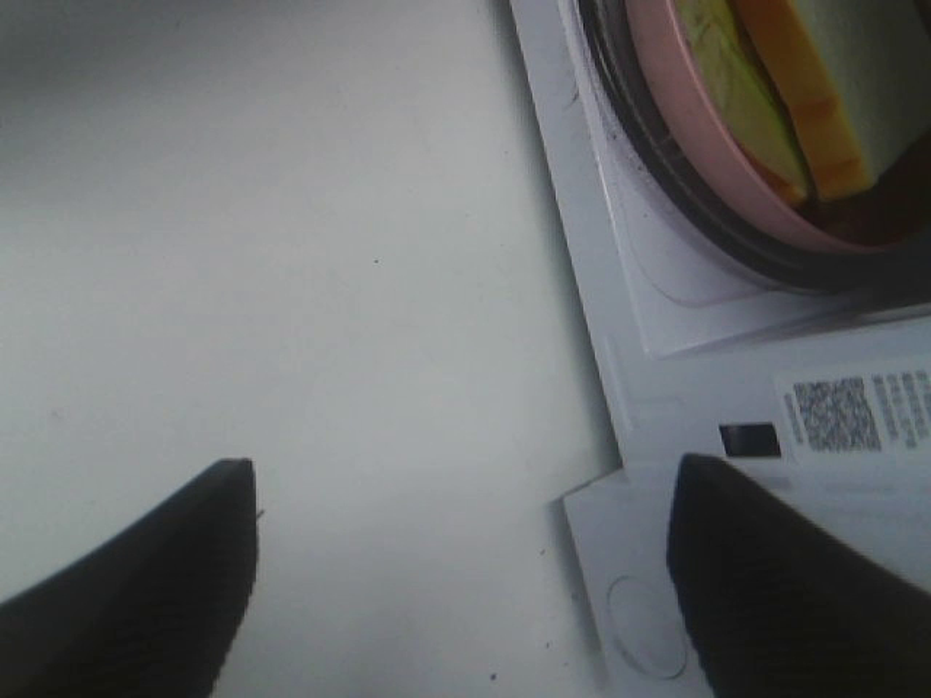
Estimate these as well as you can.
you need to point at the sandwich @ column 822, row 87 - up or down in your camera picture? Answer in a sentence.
Pointing the TCP at the sandwich @ column 822, row 87 means moving it in the image up.
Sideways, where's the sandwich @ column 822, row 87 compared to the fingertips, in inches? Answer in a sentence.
The lateral shift required before the jaws line up with the sandwich @ column 822, row 87 is 5.4 inches right.
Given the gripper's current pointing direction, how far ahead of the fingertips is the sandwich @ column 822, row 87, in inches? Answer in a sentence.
The gripper's remaining advance to be level with the sandwich @ column 822, row 87 is 7.3 inches.
